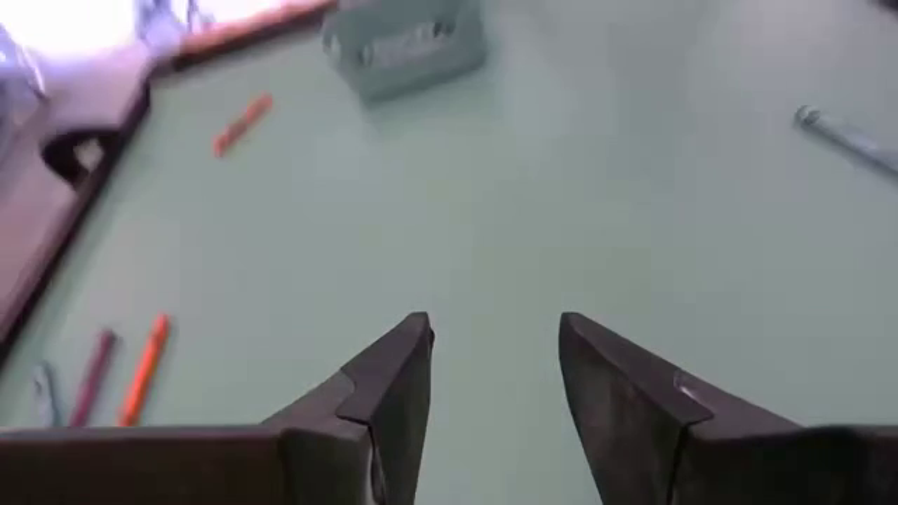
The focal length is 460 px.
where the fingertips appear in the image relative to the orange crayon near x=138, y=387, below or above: Above.
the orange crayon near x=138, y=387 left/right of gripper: Left.
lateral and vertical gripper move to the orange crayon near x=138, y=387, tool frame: 21.6 centimeters left, 12.4 centimeters down.
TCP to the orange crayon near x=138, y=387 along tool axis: 14.9 centimeters.
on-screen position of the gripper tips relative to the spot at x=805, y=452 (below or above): Above.
